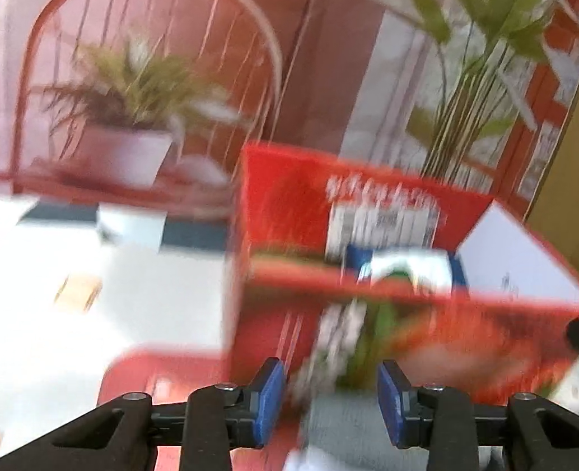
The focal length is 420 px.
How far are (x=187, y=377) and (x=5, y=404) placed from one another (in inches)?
5.71

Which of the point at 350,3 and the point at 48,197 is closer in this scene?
the point at 350,3

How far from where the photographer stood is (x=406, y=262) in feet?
1.341

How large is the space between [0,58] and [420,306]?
0.669 m

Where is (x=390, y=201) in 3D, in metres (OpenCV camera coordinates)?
(0.109, -0.038, 0.448)

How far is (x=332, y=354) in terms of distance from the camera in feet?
0.820

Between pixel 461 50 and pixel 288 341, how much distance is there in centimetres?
54.2

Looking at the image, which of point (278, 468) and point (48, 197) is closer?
point (278, 468)

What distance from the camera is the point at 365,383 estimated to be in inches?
10.47

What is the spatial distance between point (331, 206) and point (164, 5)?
366 millimetres

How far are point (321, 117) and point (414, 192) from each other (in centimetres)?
22.6

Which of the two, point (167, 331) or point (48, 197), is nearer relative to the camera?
point (167, 331)

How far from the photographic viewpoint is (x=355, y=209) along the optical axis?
0.449 m

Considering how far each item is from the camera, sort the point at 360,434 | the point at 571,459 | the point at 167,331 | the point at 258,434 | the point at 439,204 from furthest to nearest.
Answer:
the point at 439,204
the point at 167,331
the point at 360,434
the point at 258,434
the point at 571,459

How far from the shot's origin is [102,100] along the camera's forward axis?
0.553m

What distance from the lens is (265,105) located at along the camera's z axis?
588 millimetres

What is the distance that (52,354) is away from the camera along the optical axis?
281 millimetres

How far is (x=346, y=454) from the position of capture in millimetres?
221

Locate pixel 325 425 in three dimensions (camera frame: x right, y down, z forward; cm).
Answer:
(2.0, 11.5, 23.4)

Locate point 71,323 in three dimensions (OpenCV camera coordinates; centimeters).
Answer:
(-18.7, 7.1, 31.6)

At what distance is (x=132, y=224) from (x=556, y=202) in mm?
726

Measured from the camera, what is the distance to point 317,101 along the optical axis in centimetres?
59.5

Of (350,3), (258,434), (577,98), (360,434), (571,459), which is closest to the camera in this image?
(571,459)
